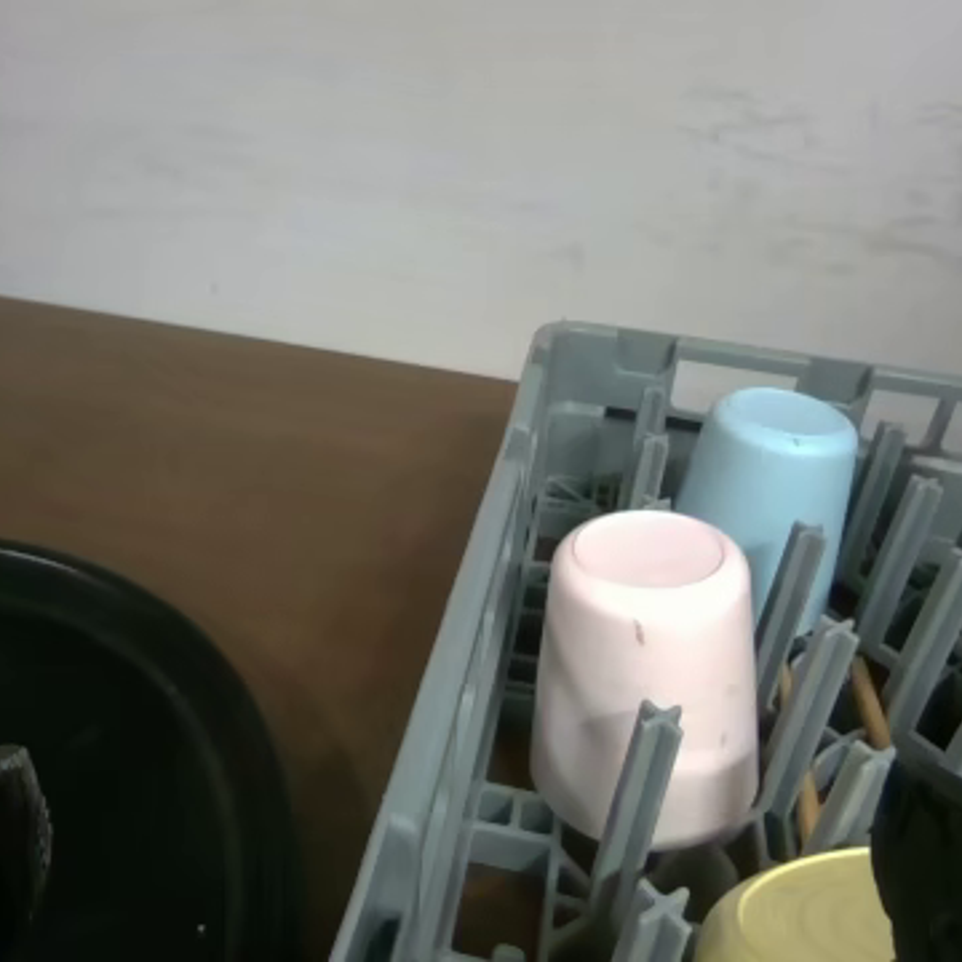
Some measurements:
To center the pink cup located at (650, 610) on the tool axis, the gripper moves 5 centimeters to the right and 6 centimeters down.
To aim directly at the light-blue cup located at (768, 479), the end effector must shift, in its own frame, down.
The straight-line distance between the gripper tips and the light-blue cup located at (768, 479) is 26 centimeters.
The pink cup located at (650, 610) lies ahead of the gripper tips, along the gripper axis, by 13 centimeters.
